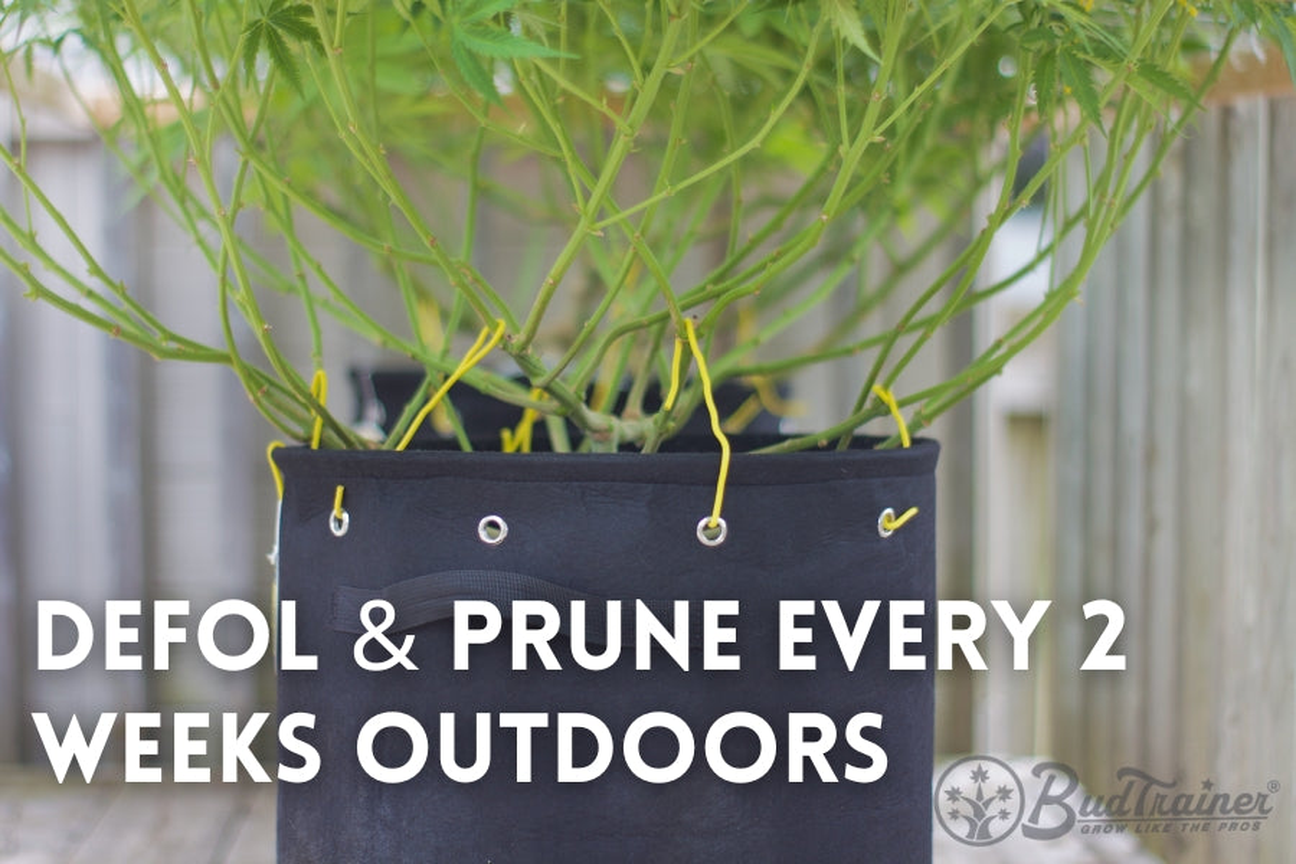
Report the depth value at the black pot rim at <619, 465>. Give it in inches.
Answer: Approximately 32.1 inches.
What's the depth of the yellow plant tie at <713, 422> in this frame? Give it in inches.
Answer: Approximately 31.6 inches.
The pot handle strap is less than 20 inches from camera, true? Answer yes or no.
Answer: No.
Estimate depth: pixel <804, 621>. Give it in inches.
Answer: Approximately 32.6 inches.
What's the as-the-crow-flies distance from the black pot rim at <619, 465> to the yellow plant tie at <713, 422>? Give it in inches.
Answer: Approximately 1.9 inches.
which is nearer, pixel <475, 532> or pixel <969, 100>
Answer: Pixel <475, 532>.
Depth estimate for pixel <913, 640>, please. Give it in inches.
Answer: Approximately 34.1 inches.
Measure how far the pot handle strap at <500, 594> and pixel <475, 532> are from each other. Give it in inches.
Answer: Approximately 1.3 inches.
